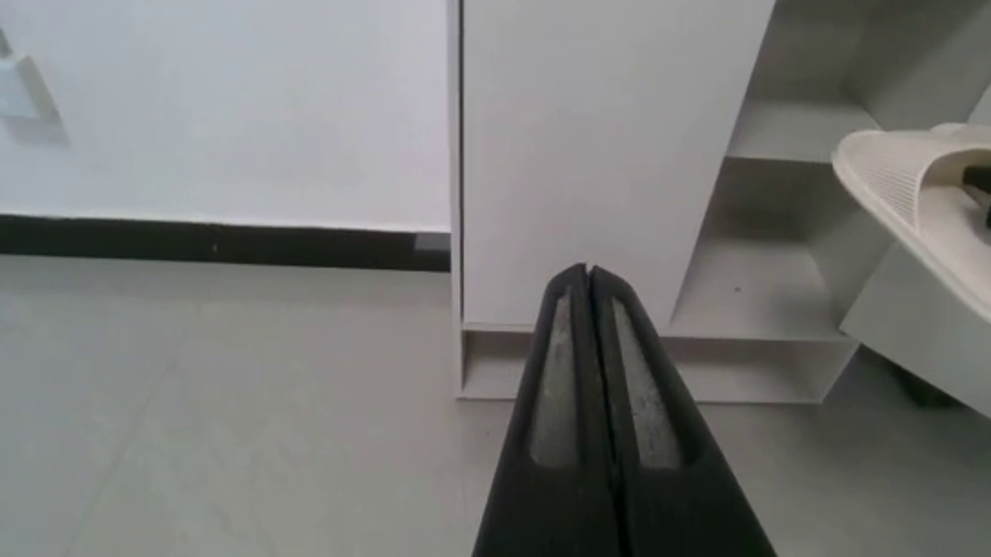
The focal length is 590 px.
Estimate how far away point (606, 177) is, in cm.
60.3
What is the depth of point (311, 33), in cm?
76.7
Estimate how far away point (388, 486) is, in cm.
72.4
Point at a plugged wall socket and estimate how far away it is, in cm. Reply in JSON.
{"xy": [2, 82], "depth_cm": 75.7}
